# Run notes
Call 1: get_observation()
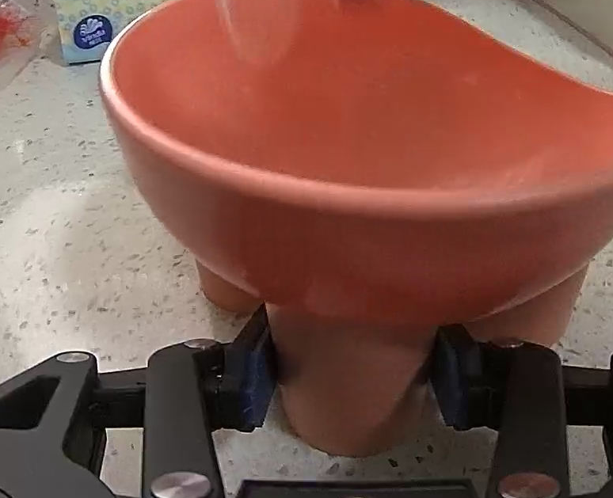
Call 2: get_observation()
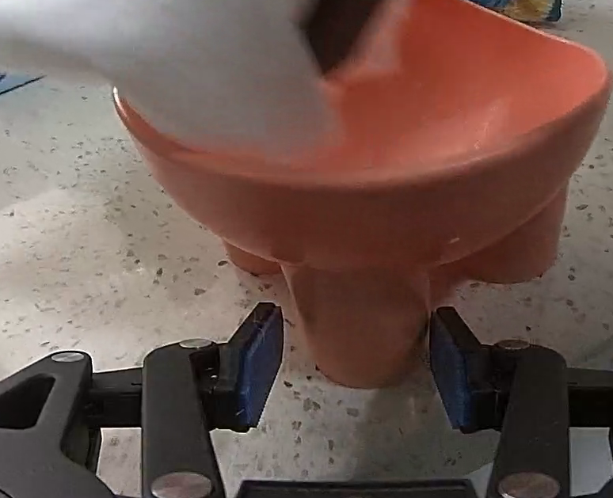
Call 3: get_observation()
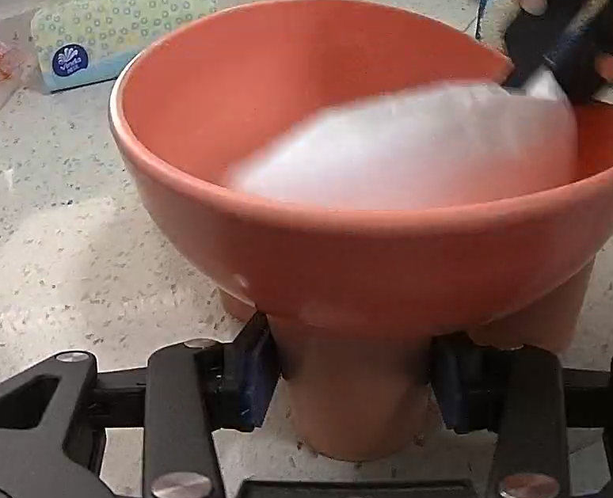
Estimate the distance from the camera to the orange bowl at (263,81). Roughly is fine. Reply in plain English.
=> Maybe 19 cm.
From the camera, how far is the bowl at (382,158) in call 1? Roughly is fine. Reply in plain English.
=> Looks like 19 cm.
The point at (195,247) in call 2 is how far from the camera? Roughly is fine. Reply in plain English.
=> It's roughly 23 cm from the lens.
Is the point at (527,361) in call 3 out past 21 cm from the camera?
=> no
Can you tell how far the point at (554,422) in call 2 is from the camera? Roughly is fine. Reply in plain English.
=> 8 cm, roughly.
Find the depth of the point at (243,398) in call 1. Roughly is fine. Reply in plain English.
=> Approximately 11 cm.
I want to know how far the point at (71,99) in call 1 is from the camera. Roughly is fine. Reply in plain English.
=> Roughly 31 cm from the viewpoint.
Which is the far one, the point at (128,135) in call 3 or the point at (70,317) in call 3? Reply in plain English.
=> It's the point at (70,317) in call 3.
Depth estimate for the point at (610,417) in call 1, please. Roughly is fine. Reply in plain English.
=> Somewhere near 9 cm.
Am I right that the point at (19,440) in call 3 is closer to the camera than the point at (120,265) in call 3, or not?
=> yes
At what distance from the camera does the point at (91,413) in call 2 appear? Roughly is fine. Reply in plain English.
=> 9 cm, roughly.
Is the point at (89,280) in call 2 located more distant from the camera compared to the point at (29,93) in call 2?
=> no
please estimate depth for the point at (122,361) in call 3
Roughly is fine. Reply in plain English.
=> It's roughly 19 cm from the lens.
